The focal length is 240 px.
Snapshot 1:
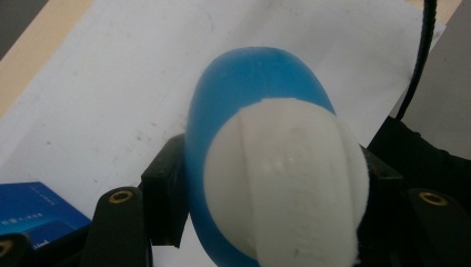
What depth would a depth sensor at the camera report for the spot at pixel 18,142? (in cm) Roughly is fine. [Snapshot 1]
39 centimetres
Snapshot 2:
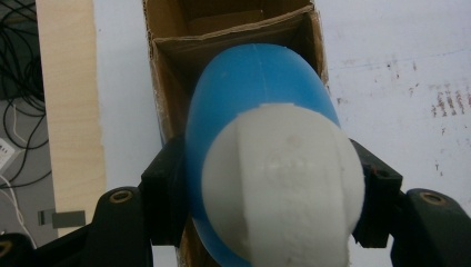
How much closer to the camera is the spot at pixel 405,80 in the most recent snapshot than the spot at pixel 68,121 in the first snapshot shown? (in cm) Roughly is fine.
9 centimetres
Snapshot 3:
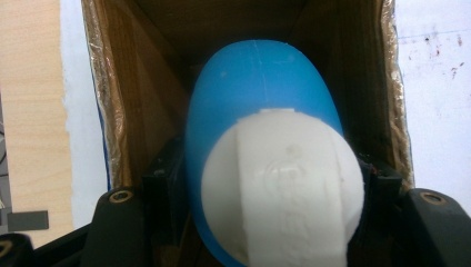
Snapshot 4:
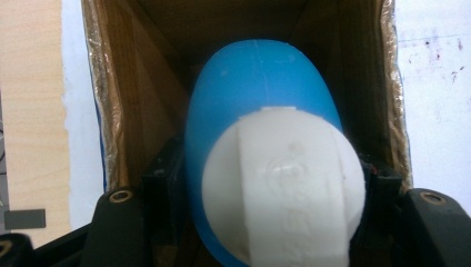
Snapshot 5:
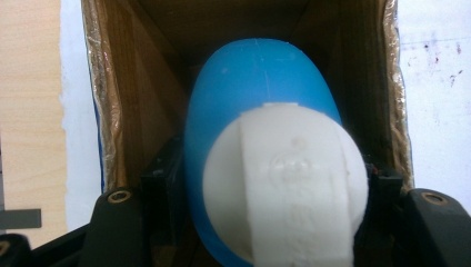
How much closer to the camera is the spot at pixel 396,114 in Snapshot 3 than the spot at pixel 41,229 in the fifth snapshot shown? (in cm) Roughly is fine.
18 centimetres
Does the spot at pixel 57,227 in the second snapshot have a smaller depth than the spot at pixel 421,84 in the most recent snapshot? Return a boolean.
false
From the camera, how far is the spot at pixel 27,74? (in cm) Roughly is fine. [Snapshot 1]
40 centimetres
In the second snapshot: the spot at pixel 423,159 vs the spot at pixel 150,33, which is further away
the spot at pixel 423,159
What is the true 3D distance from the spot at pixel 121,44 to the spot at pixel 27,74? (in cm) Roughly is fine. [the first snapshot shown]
17 centimetres
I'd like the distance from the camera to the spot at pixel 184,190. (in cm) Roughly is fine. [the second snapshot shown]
8 centimetres
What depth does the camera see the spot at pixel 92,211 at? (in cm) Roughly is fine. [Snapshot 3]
26 centimetres
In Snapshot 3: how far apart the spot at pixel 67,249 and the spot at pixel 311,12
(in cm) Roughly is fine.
15 centimetres
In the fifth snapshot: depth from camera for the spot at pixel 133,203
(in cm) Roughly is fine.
6 centimetres
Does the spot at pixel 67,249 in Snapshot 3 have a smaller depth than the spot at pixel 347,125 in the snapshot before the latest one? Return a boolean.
true
